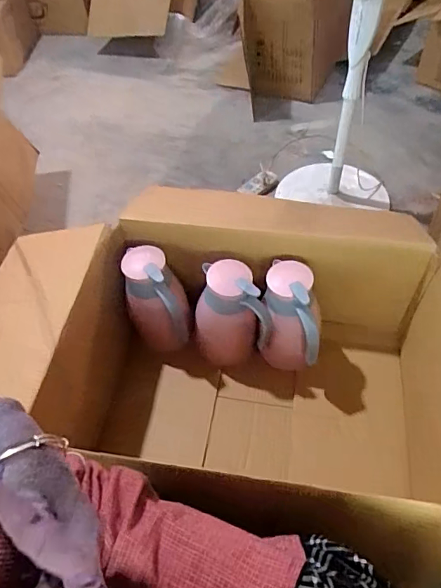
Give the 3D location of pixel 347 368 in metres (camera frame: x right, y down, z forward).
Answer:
(0.271, 0.158, 0.977)

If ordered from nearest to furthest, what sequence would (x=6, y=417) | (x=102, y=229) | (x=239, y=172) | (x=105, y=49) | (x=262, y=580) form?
(x=6, y=417), (x=262, y=580), (x=102, y=229), (x=239, y=172), (x=105, y=49)

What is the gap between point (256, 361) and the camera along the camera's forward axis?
0.977 metres

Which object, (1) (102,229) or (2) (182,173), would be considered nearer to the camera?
(1) (102,229)

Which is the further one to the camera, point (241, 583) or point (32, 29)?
point (32, 29)

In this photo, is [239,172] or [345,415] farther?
[239,172]

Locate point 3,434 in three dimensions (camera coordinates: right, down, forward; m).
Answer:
(-0.156, 0.101, 0.328)

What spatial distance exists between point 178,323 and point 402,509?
51.1 centimetres

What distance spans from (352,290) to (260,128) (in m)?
1.126

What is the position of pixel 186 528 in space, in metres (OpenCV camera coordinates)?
(-0.034, 0.233, 0.455)

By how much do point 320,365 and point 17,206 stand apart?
986 millimetres

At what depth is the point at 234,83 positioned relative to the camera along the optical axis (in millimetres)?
2034

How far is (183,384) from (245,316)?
220 mm

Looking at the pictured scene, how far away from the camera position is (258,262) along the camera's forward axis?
92.8cm

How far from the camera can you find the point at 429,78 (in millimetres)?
1981

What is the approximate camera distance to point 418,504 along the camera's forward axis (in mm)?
578

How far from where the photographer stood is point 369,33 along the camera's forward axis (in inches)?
44.36

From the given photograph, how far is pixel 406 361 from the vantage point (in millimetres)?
996

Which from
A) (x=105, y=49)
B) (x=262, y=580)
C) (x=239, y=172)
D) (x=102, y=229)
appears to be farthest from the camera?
(x=105, y=49)

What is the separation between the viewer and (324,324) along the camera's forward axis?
3.539ft

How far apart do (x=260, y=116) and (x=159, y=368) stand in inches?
51.86

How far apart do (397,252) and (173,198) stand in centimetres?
54.2

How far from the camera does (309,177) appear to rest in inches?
63.66
